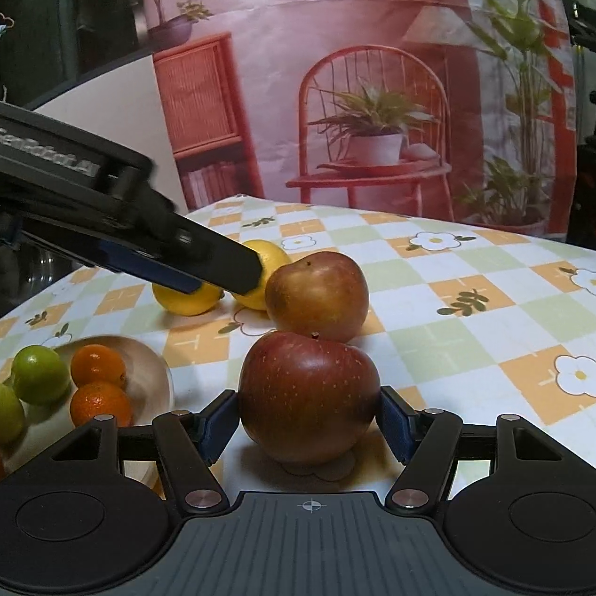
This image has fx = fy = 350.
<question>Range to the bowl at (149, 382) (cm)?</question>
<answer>20.8 centimeters</answer>
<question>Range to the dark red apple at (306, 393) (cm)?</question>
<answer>11.5 centimeters</answer>
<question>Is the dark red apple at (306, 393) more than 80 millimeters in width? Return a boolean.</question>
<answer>false</answer>
